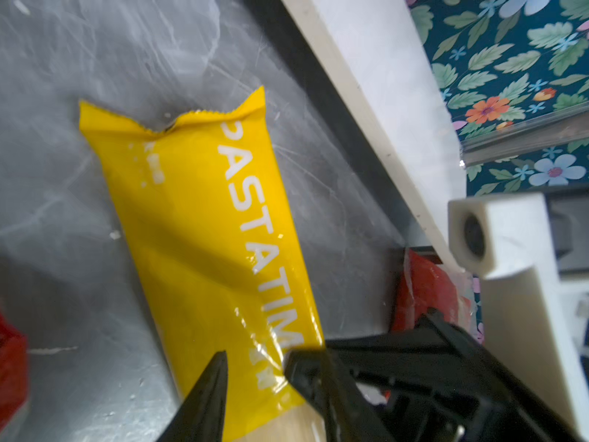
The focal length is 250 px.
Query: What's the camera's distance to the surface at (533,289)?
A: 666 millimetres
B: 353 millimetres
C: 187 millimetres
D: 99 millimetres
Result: D
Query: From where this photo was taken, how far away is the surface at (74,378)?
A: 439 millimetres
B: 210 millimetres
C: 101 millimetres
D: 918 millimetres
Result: C
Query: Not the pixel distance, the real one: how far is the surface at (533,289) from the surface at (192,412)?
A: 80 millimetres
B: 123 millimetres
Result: B
